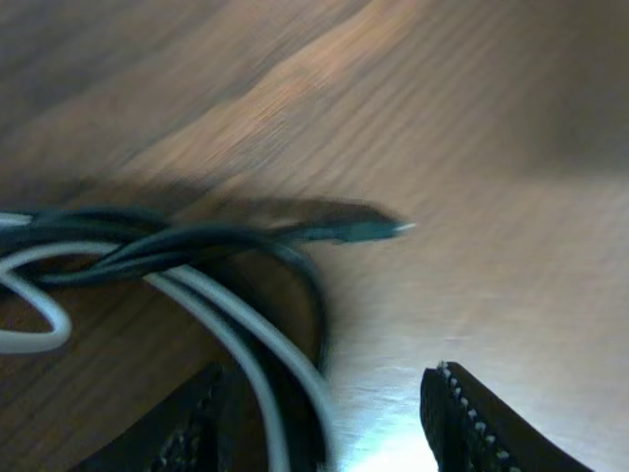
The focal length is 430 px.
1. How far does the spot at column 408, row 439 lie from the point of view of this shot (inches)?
Somewhere near 5.1 inches.
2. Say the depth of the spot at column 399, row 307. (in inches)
Somewhere near 5.4 inches.
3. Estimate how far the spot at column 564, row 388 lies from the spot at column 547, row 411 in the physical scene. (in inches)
About 0.4 inches apart.
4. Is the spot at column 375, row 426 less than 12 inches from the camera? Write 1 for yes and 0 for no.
1
